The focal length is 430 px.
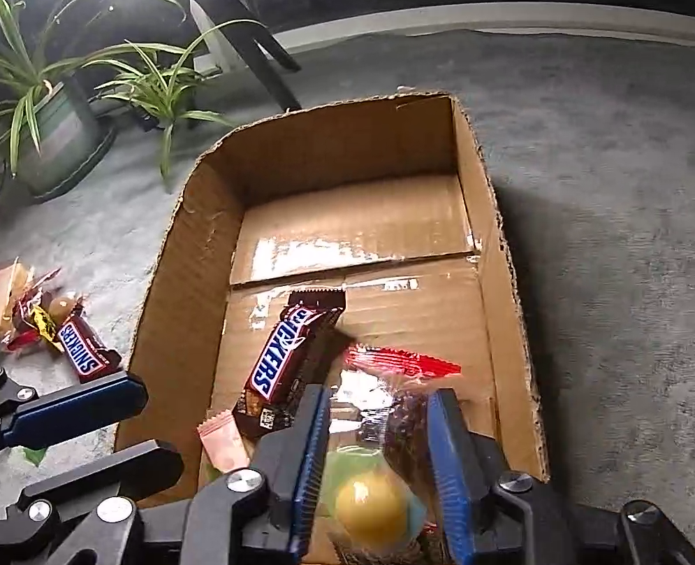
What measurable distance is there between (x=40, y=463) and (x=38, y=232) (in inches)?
11.76

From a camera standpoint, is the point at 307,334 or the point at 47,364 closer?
the point at 307,334

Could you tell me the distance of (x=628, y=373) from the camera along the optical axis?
180mm

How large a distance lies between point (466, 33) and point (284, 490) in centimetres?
47.5

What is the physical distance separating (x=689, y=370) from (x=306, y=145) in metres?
0.269

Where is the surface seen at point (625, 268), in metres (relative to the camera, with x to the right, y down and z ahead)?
(0.160, -0.009, 0.212)

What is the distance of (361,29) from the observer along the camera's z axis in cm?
44.1

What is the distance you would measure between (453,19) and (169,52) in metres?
0.304

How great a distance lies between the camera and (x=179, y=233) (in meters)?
0.239

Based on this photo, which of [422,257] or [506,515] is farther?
[422,257]

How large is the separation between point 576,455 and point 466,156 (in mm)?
168

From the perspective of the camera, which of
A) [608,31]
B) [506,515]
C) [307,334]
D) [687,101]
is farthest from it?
[608,31]

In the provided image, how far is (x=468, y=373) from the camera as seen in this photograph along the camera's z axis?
0.202m

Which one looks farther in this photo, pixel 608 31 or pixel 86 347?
pixel 608 31

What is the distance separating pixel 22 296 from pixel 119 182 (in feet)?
0.537

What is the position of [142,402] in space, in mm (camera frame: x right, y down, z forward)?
(-77, 44, 143)

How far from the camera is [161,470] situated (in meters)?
0.112

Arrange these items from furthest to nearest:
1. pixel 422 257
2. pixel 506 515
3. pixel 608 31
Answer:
pixel 608 31, pixel 422 257, pixel 506 515

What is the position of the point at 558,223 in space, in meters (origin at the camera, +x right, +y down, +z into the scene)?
(0.130, -0.037, 0.242)

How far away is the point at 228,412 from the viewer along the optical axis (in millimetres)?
216

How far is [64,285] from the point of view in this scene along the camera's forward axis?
341mm

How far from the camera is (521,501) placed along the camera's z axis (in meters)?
0.069

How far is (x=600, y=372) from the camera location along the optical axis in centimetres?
18.5
